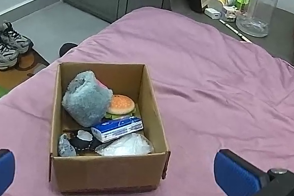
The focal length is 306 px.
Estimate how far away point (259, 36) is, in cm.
87.6
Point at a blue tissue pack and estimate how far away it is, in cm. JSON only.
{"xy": [117, 128], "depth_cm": 46.0}
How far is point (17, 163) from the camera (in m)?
0.449
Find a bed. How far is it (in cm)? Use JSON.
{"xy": [242, 101], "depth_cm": 58.9}
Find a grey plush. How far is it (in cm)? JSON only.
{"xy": [87, 98], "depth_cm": 45.9}
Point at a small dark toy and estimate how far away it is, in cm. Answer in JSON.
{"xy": [80, 140], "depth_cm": 47.0}
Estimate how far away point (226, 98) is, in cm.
59.2
